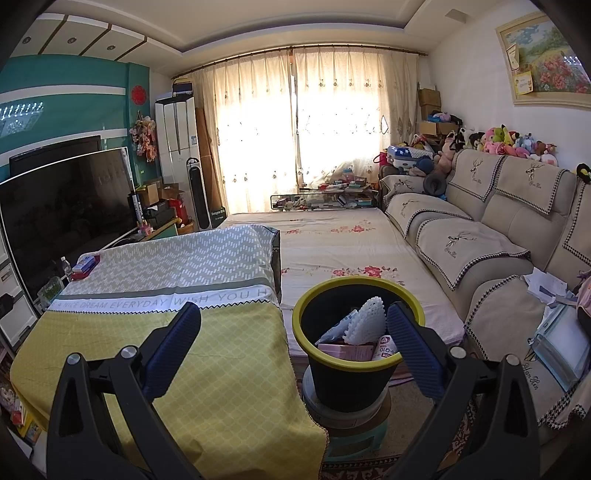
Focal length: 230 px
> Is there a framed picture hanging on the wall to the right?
Yes, a framed picture hangs on the right-hand wall.
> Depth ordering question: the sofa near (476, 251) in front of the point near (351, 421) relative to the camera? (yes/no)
No.
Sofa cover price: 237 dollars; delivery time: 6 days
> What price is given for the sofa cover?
237 dollars
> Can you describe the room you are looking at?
It is a cluttered living room with a large TV on the left, a long beige sofa on the right and a wide, flat surface covered in floral fabric in the middle. A black bin with a yellow rim stands in front of you, beside a surface draped with a yellow and grey patterned cloth. Stuffed toys are piled along the back of the sofa, and light comes through the curtains at the far end.
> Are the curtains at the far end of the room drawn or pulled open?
Drawn closed
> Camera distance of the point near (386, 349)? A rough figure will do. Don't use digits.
Fifteen inches.
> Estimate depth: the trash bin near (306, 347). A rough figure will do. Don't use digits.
Twelve inches.
